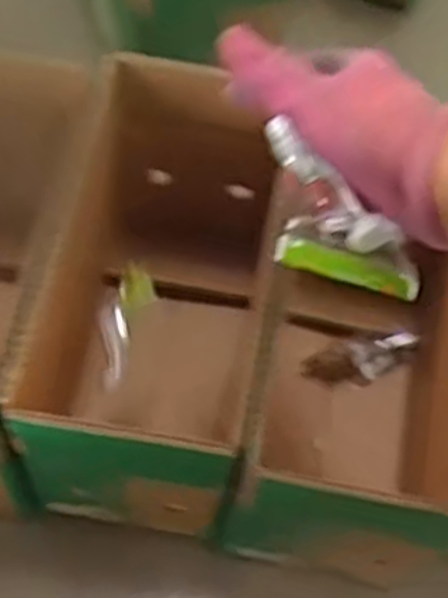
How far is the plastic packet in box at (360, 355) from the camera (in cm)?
74.7
